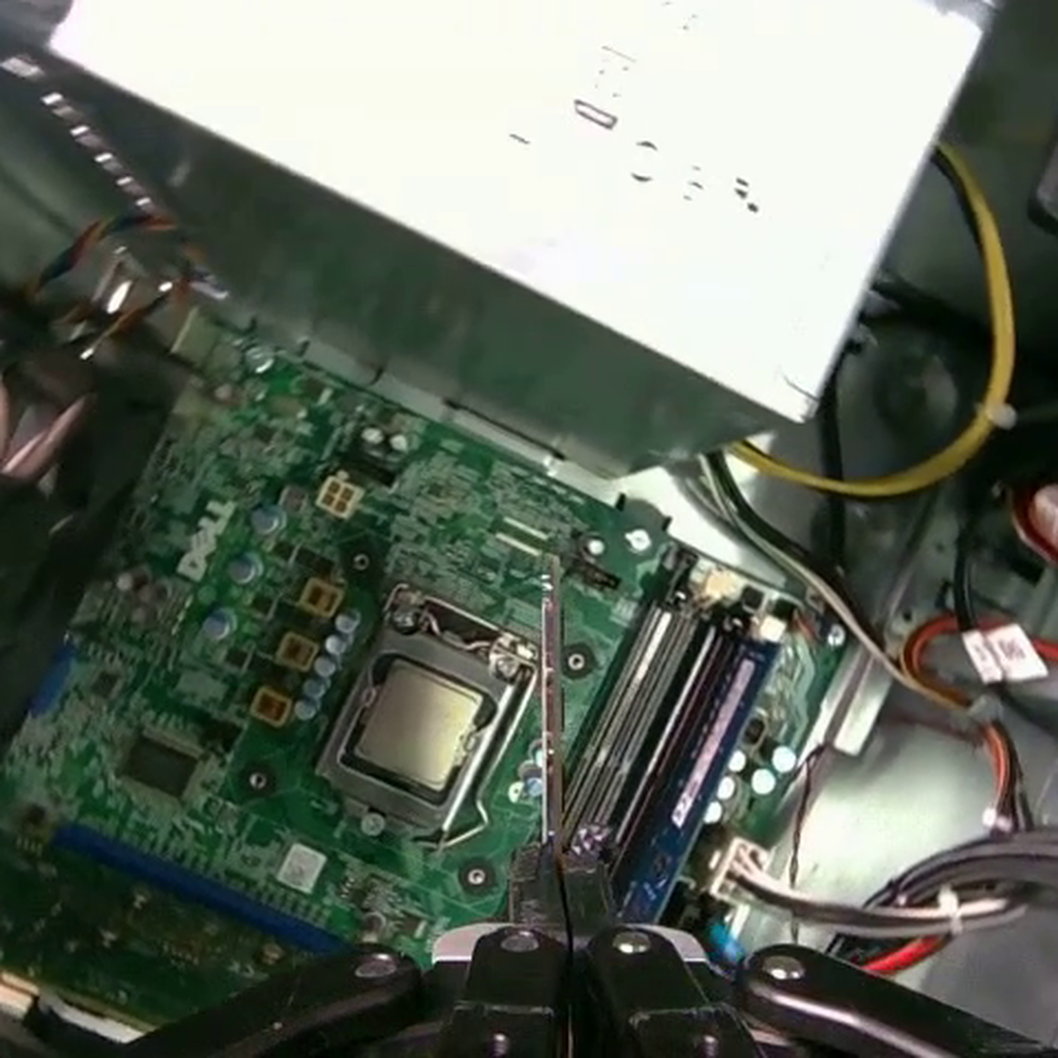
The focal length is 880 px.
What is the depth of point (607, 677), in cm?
28.1
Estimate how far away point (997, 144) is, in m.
0.200
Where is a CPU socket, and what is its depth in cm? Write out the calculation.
Pixel: (441, 693)
Endpoints: (391, 815), (477, 617)
Apparent size = sqrt((477 - 391)^2 + (815 - 617)^2) = 216 px
Actual size ≈ 6.7 cm
Depth = focal length * actual size / apparent size = 880 * 6.7 / 216 = 27.3 cm
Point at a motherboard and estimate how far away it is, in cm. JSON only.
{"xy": [274, 759], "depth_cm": 27.3}
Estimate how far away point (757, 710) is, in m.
0.284
